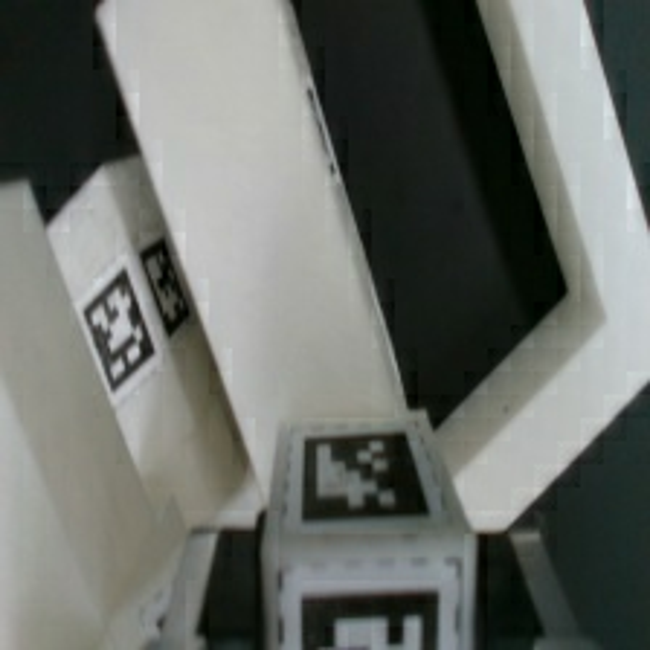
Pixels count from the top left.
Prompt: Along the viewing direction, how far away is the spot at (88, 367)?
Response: 0.111 m

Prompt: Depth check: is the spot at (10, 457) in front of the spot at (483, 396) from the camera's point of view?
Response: Yes

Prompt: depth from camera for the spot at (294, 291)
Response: 0.082 m

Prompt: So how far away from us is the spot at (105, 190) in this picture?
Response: 0.143 m

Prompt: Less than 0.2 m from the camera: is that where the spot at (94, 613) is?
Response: Yes

